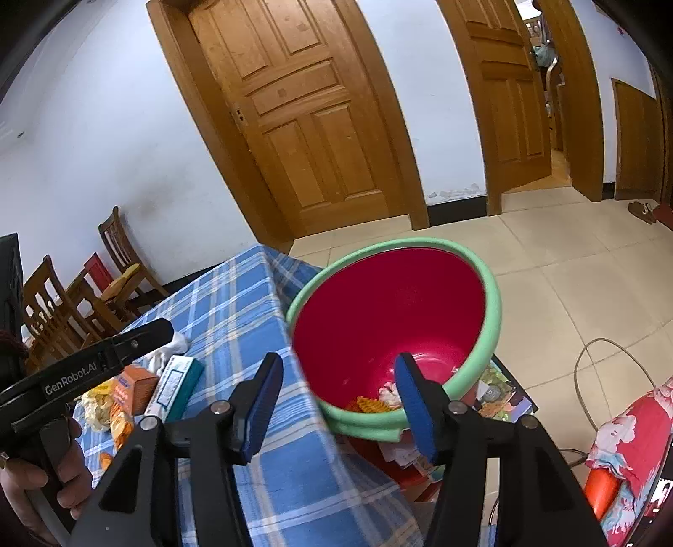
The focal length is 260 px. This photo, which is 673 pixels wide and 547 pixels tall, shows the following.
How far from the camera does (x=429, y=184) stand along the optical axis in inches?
45.92

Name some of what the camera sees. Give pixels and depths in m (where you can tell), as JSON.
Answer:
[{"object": "cable", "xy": [575, 378]}, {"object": "tiled floor", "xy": [568, 261]}, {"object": "floral cushion", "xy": [631, 455]}, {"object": "white-and-teal box", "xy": [175, 387], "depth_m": 0.230}]

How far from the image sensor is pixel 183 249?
5.184 feet

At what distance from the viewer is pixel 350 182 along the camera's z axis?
4.689ft

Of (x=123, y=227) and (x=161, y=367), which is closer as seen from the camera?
(x=161, y=367)

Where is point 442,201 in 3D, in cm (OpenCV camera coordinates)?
(55.6, -47.8, 122.1)

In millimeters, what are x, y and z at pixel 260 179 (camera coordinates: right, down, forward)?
(-471, -695, 1425)

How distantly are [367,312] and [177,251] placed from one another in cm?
172.2

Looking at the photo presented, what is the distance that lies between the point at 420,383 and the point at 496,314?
0.15 metres

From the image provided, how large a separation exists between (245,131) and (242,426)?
64.73 inches

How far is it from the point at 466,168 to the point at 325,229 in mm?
964

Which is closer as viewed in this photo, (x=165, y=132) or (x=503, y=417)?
(x=503, y=417)

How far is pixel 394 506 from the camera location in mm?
167

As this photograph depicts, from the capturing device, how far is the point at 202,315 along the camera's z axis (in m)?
0.36

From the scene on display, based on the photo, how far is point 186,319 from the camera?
14.70 inches

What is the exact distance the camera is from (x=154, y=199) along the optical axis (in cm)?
131.1

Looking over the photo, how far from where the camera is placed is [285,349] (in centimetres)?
25.0

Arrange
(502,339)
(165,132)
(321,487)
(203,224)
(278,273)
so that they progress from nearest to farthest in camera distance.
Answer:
(321,487) < (278,273) < (502,339) < (165,132) < (203,224)
